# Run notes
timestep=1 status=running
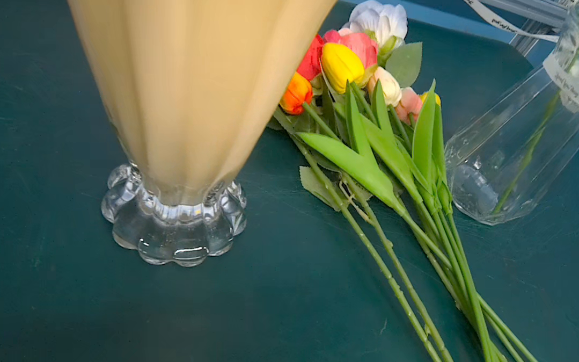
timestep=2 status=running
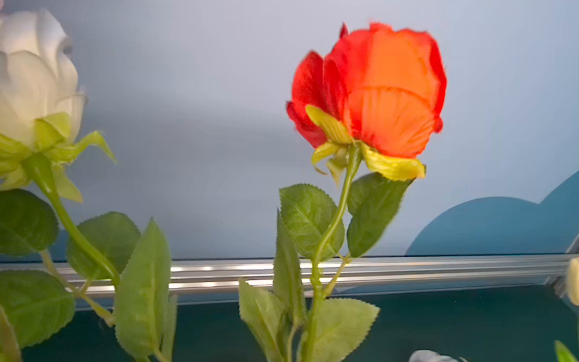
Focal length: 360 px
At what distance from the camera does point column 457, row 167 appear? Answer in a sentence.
The depth of point column 457, row 167 is 20.5 inches.
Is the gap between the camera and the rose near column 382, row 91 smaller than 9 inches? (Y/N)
Y
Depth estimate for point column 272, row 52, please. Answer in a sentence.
Along the camera's viewing axis, point column 272, row 52 is 15.6 inches out.
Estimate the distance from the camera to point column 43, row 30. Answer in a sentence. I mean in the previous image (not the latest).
The depth of point column 43, row 30 is 12.1 inches.
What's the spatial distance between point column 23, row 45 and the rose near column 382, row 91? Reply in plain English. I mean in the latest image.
Straight-line distance, point column 23, row 45 to the rose near column 382, row 91: 5.3 inches.
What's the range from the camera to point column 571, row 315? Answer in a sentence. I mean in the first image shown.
The distance from the camera to point column 571, row 315 is 12.1 inches.
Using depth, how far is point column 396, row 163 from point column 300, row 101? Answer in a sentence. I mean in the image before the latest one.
The Euclidean distance from point column 396, row 163 to point column 300, row 101 measures 3.8 inches.
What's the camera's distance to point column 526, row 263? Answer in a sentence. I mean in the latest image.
Point column 526, row 263 has a depth from the camera of 24.1 inches.
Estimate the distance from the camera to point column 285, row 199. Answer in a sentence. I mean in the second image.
Looking through the camera, point column 285, row 199 is about 8.0 inches away.
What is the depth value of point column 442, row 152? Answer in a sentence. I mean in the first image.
Point column 442, row 152 lies at roughly 13.1 inches from the camera.
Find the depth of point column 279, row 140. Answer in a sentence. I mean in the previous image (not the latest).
The z-distance from the camera to point column 279, row 140 is 12.6 inches.
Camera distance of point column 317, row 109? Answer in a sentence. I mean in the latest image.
Point column 317, row 109 has a depth from the camera of 6.1 inches.
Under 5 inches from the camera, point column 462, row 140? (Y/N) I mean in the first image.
N
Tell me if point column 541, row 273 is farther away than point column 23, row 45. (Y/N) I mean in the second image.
Y
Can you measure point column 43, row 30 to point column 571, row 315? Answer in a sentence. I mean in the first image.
From point column 43, row 30 to point column 571, row 315 it is 20.0 inches.
